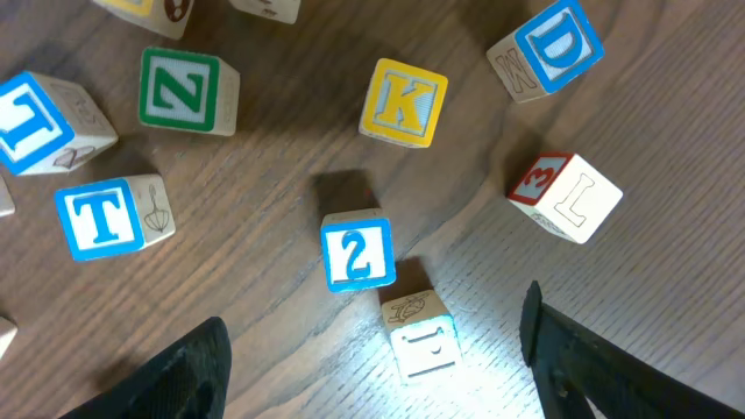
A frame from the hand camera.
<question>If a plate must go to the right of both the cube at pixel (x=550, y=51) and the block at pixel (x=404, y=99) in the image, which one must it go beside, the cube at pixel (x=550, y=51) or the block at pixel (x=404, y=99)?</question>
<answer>the cube</answer>
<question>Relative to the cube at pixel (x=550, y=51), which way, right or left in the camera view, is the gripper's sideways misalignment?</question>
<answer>left</answer>
